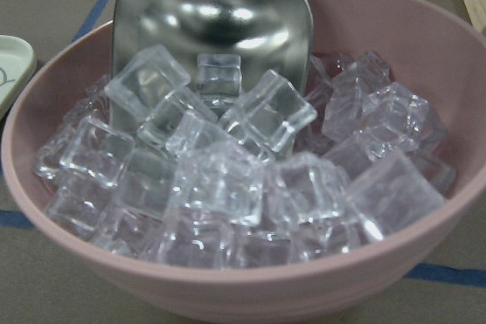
The object referred to as the ice at (153, 73) is roughly three centimetres long.
The ice at (153, 73) is roughly two centimetres across.
